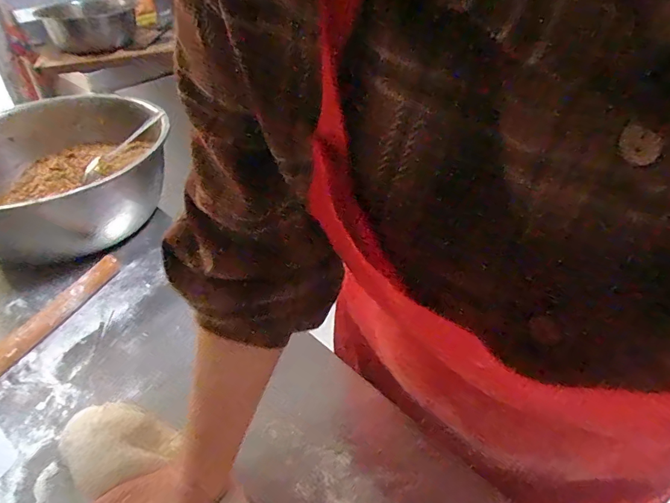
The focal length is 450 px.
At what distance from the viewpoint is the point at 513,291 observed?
17.6 cm

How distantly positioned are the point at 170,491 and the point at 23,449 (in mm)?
189

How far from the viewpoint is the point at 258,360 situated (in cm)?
34.5

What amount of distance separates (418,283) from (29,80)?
185.8cm

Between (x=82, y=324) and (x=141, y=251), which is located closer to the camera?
(x=82, y=324)

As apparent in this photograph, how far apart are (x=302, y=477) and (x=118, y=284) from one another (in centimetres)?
35.5

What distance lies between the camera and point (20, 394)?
0.447m

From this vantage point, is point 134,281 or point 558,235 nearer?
point 558,235

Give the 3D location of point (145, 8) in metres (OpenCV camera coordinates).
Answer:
(-0.651, -0.834, 1.478)

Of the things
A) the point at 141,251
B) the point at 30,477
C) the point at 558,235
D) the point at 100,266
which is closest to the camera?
the point at 558,235

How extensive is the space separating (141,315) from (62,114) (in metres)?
0.547

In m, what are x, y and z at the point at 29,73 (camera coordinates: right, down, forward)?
(-1.074, -0.626, 1.473)

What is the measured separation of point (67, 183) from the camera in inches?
24.25

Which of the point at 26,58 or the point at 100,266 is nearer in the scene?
the point at 100,266

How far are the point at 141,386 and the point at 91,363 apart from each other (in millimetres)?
71

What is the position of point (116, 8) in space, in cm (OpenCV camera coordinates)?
(-67.2, -74.5, 131.5)

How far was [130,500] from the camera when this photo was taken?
1.076ft

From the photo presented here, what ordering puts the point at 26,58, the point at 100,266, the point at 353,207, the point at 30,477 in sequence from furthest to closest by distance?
the point at 26,58, the point at 100,266, the point at 30,477, the point at 353,207

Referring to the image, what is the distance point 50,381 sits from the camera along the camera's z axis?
1.512 ft

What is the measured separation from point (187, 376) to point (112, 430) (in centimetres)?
10.3

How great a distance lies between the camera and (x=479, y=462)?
0.405 metres

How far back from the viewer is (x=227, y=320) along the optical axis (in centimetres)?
28.8

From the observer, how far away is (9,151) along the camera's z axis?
2.429 feet
